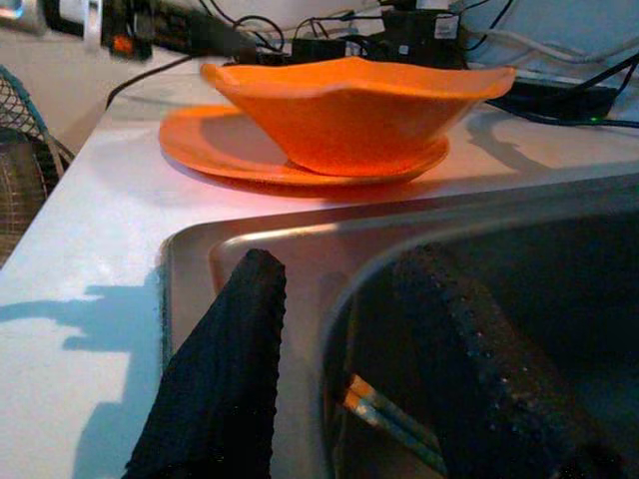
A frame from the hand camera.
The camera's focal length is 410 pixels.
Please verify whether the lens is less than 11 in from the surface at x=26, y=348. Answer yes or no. Yes
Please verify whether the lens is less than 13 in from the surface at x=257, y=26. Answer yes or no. No
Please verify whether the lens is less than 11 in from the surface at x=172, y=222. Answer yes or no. Yes
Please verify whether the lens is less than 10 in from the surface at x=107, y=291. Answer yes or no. Yes
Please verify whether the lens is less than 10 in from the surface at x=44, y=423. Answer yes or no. Yes
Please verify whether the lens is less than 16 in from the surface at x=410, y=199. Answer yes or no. Yes
